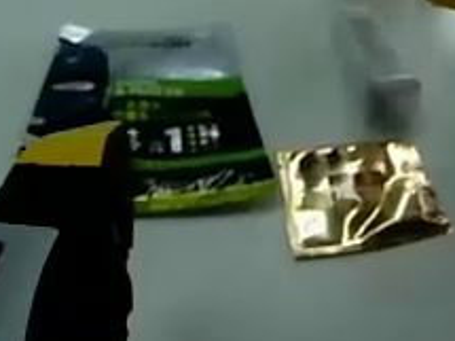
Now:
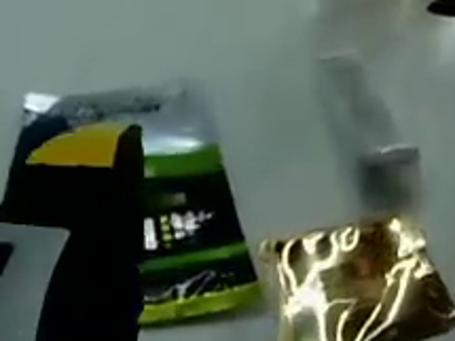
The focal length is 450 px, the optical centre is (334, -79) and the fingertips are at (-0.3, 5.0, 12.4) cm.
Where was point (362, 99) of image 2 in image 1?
[373, 44]
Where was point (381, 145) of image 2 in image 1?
[388, 75]
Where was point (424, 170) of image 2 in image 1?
[423, 102]
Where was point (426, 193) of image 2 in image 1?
[423, 126]
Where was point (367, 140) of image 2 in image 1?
[374, 72]
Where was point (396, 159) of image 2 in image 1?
[399, 89]
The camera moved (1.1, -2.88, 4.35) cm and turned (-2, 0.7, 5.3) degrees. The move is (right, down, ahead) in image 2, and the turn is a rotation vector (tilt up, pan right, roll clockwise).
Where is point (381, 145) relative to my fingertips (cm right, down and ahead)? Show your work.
Match in image 1: (388, 75)
Lens distortion: too large to triangulate
Estimated depth ≈ 17.2 cm
Right of the camera ≈ 2.0 cm
Down from the camera ≈ 9.4 cm
Offset = (right, down, depth) - fingertips = (2.0, 9.4, 17.2) - (-0.3, 5.0, 12.4) = (2.3, 4.4, 4.8) cm
Is that point where the fingertips would close? no
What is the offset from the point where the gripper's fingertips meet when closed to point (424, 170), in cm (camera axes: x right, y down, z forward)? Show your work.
Match in image 1: (423, 102)
Lens distortion: too large to triangulate
Estimated depth ≈ 18.9 cm
Right of the camera ≈ 4.3 cm
Down from the camera ≈ 11.9 cm
Offset = (right, down, depth) - fingertips = (4.3, 11.9, 18.9) - (-0.3, 5.0, 12.4) = (4.6, 6.9, 6.5) cm
Is that point where the fingertips would close? no
